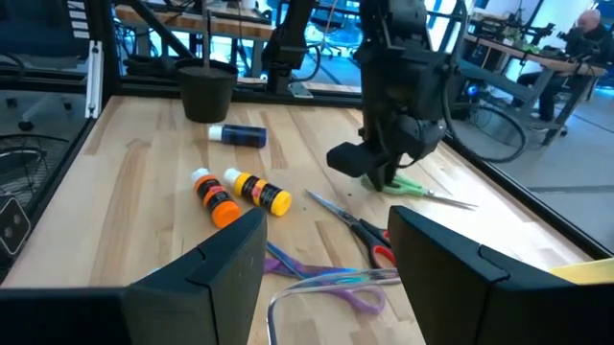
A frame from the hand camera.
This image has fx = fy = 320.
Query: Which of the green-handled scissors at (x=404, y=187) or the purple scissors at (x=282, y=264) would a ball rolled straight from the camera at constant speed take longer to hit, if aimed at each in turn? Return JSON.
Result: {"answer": "the green-handled scissors"}
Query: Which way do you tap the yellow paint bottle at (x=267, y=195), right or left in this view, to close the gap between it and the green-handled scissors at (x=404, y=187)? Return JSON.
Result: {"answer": "right"}
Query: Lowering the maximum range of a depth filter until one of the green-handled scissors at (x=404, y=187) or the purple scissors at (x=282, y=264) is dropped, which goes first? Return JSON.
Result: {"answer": "the green-handled scissors"}
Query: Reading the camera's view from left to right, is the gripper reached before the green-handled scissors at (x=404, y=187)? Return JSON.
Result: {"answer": "yes"}
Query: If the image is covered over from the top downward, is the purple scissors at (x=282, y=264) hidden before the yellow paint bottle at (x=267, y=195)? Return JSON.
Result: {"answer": "no"}
